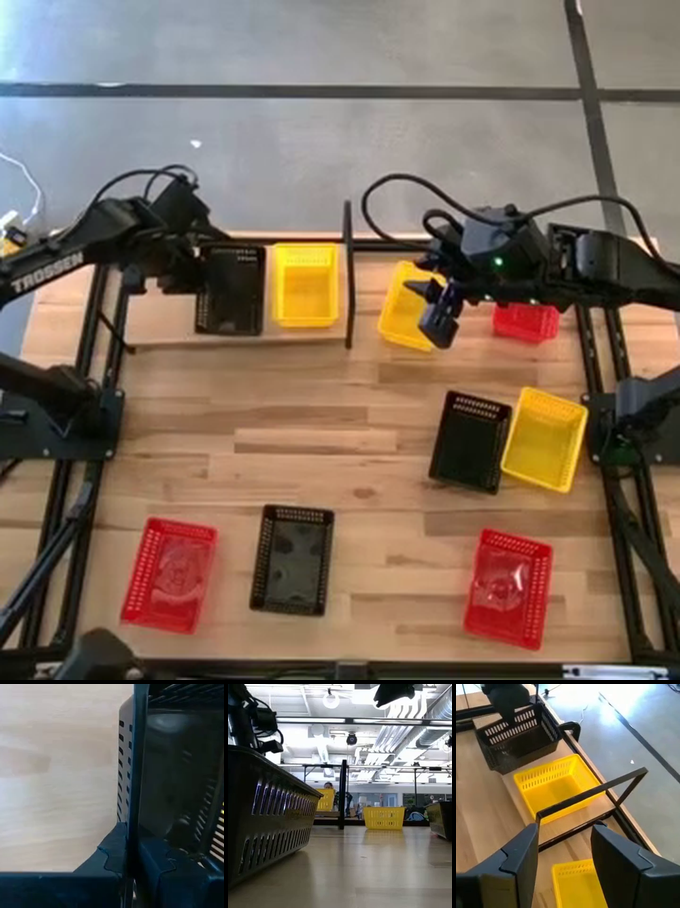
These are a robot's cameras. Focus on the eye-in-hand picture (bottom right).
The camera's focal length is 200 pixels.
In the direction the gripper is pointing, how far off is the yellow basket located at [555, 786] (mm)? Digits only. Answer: 358
